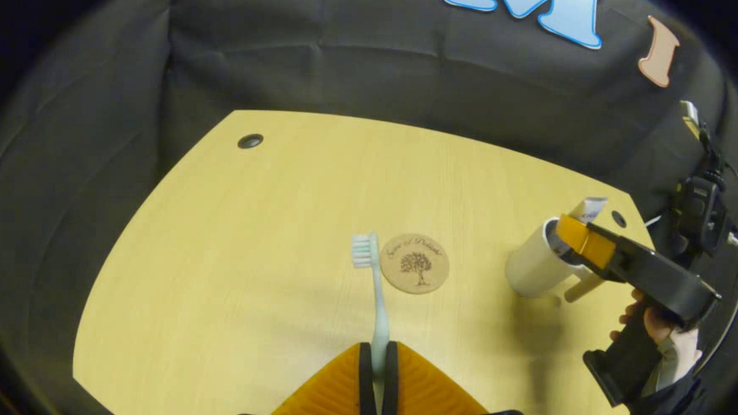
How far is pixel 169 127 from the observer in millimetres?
834

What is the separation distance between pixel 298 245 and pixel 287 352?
0.675 feet

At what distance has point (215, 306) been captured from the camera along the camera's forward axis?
1.173 ft

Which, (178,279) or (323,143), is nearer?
(178,279)

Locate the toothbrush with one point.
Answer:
(381, 324)

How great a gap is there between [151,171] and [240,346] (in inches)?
35.53

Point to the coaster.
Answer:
[415,263]

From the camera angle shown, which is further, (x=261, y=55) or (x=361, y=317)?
(x=261, y=55)

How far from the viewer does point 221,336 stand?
1.059 ft

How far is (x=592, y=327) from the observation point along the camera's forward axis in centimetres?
32.1

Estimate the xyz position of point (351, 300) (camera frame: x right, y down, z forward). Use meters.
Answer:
(-0.027, 0.156, 0.380)

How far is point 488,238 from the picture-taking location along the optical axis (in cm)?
47.3

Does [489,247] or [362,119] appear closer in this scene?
[489,247]

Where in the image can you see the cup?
(534,263)

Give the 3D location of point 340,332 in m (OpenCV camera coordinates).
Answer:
(-0.042, 0.199, 0.342)

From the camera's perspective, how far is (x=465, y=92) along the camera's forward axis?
0.670 meters

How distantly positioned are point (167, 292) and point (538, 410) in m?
0.665

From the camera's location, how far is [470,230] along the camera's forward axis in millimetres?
487

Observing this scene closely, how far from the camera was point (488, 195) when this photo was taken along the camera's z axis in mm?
554

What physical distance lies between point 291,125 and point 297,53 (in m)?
0.261
